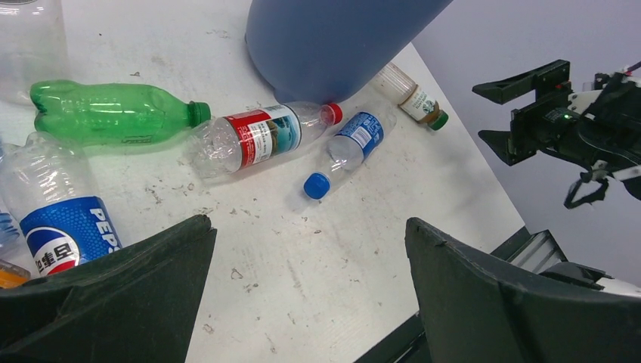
Prompt: 4 centimeters of clearance, enough for the green bottle? Yes or no?
Response: No.

Prompt: Please tell me the depth of the green bottle as seen from the camera.
Response: 31.2 centimeters.

